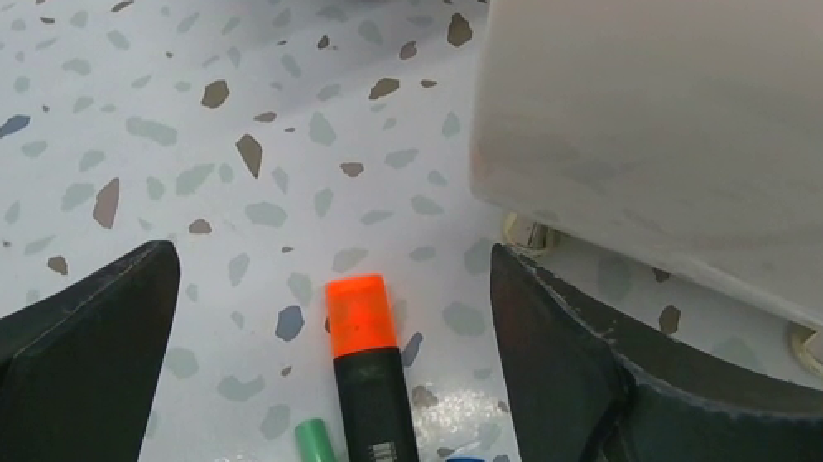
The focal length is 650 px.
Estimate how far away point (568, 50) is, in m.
0.144
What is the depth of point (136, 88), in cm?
35.5
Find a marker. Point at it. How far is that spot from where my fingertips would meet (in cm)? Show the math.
Where the fingertips would meet: pixel (332, 259), depth ≈ 14.8 cm
Marker: pixel (370, 378), depth ≈ 25.2 cm
Forward = object depth - fingertip depth = 25.2 - 14.8 = 10.4 cm
Right of the fingertips ≈ 0.9 cm
Down from the fingertips ≈ 6.4 cm
Total distance = √(forward² + right² + down²) = √(10.4² + 0.9² + 6.4²) = 12.2 cm
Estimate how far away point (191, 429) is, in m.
0.260
